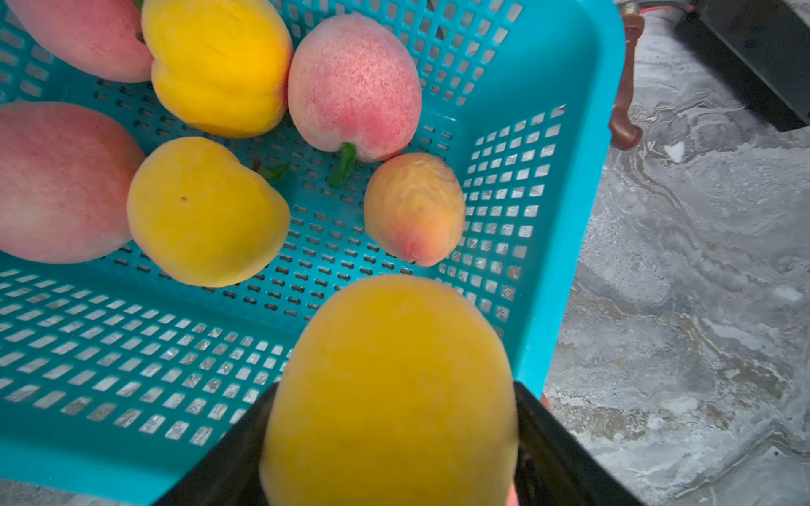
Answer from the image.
If image x increased to the left instead, would the x of the orange-pink peach at (414, 197) minus the x of the pink peach at (88, 32) be positive or negative?
Answer:
negative
In this photo, which way should my eyes move to go from the pink peach at (88, 32) to the orange-pink peach at (414, 197), left or right?
Answer:
right
Would swinging the camera right bring the teal basket at (139, 361) closer to the middle of the image?
Answer:
no
